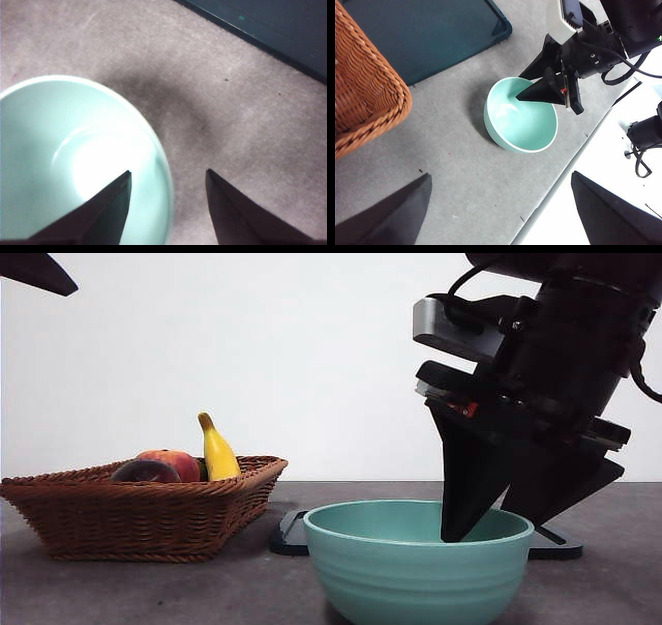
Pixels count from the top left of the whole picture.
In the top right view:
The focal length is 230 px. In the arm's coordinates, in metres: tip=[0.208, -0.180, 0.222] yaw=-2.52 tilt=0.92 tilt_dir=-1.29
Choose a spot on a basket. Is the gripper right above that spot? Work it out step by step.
Basket: at (361, 91)
Spot straight below the gripper: (438, 217)
Gap right in the image ≈ -0.116 m
Gap up in the image ≈ 0.136 m
Image right, in the arm's axes = (cos(yaw), sin(yaw)) = (cos(-2.52), sin(-2.52)) = (-0.813, -0.582)
Image up, in the arm's axes = (-sin(yaw), cos(yaw)) = (0.582, -0.813)
Move = gap right × image right + gap up × image up = -0.116 × (-0.813, -0.582) + 0.136 × (0.582, -0.813) = (0.173, -0.043) m
New position = tip + move = (0.208, -0.180) + (0.173, -0.043) = (0.381, -0.223) m
Length of the move = √(0.173² + (-0.043)²) = 0.178 m
Lined up (within 0.02 m)? 0.178 ≥ 0.02, so no
